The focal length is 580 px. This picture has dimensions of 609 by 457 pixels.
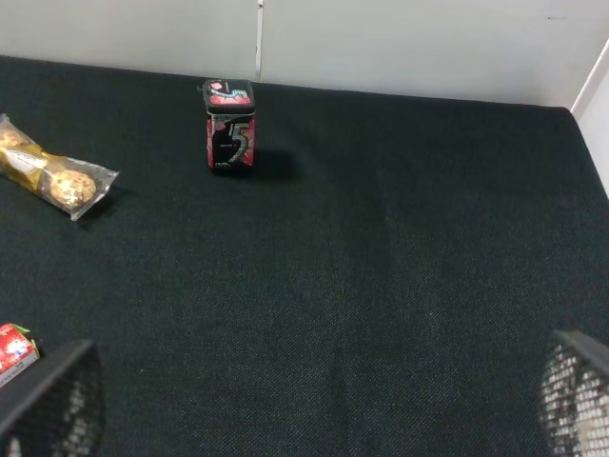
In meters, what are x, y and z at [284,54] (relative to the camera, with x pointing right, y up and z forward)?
(-0.024, 0.198, 0.657)

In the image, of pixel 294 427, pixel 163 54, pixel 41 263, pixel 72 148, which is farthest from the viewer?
pixel 163 54

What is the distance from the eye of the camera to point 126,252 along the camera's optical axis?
479 millimetres

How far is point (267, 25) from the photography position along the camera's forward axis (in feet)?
2.072

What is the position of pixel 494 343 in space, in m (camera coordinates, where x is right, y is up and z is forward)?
(0.148, -0.089, 0.460)

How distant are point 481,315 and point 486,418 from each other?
90mm

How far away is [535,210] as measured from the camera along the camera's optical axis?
0.571 m

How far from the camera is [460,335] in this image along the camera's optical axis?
461mm

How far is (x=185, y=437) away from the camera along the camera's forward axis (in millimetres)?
383

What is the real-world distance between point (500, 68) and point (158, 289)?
46.6cm

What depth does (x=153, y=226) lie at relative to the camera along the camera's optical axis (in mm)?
502

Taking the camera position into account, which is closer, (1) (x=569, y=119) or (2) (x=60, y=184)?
(2) (x=60, y=184)

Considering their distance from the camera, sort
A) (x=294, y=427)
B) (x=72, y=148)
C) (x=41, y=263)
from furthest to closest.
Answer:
(x=72, y=148), (x=41, y=263), (x=294, y=427)

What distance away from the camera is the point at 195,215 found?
20.30 inches

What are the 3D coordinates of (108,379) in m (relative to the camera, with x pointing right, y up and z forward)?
(-0.136, -0.103, 0.404)

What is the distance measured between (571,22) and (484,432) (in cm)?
46.1

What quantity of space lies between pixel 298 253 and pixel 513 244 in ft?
0.659

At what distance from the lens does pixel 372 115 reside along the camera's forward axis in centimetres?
64.9

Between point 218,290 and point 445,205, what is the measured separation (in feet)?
0.784

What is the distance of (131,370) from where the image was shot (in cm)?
40.9

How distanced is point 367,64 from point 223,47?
0.165 m

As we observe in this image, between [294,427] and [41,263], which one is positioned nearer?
[294,427]

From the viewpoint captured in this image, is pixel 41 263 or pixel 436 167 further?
pixel 436 167
